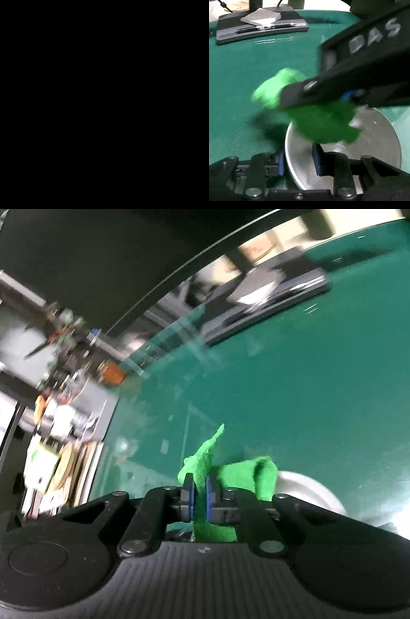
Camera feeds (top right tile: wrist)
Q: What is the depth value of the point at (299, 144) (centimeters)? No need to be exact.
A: 14
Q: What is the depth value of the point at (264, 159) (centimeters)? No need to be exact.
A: 10
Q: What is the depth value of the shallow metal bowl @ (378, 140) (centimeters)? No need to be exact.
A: 14
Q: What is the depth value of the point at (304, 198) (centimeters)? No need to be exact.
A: 6
